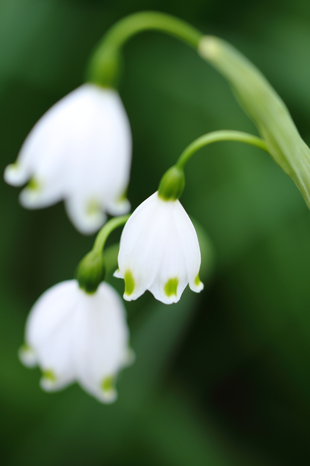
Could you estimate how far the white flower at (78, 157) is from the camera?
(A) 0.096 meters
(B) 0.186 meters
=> (A) 0.096 meters
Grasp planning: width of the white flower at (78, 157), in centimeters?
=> 1.7 centimeters
